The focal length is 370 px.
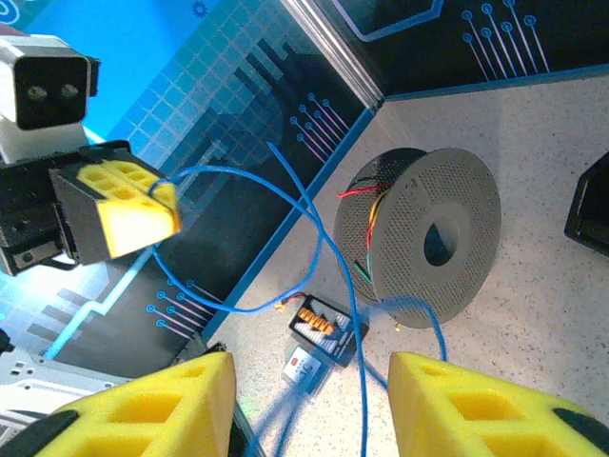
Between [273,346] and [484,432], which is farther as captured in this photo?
[273,346]

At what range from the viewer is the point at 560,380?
344mm

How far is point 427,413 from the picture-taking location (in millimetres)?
65

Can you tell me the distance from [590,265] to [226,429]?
1.419ft

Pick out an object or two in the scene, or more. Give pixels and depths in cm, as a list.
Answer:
- grey perforated reel [466,210]: 41.1 cm

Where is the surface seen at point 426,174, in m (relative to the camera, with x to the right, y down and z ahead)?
(0.120, -0.057, 0.370)

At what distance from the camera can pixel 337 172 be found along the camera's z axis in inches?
33.91

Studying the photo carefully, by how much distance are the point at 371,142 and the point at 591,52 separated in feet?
1.34

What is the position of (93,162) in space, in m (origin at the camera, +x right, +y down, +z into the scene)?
(-0.130, -0.043, 0.227)

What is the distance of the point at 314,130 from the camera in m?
0.91

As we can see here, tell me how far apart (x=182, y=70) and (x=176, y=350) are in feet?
2.02

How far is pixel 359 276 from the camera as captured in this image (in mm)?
437

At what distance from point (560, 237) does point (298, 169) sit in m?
0.60

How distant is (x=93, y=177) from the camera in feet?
0.71

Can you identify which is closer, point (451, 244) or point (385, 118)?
point (451, 244)

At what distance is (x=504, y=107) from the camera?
0.61m

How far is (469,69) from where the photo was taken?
2.305 ft

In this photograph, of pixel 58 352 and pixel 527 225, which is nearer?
pixel 527 225
